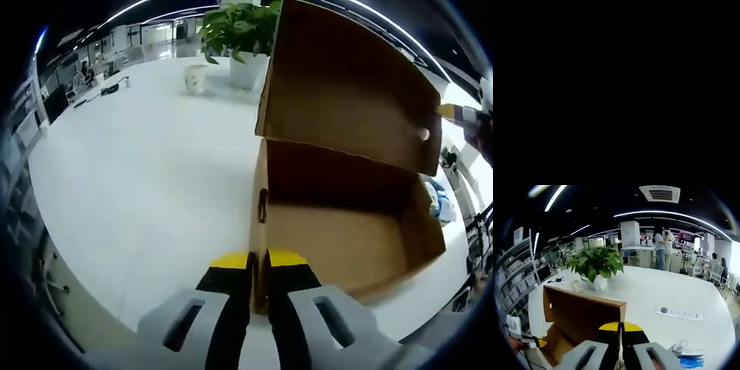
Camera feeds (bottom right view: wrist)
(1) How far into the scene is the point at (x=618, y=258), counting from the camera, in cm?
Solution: It's roughly 50.8 cm from the lens.
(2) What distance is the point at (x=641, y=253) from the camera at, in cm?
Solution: The camera is 289.4 cm from the point at (x=641, y=253).
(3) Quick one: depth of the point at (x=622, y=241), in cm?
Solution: About 481.8 cm.
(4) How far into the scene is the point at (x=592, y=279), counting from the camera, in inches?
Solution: 16.1 in or so.
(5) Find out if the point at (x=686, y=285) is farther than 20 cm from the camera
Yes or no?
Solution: Yes.
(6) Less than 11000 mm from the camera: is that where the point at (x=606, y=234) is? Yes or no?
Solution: Yes.
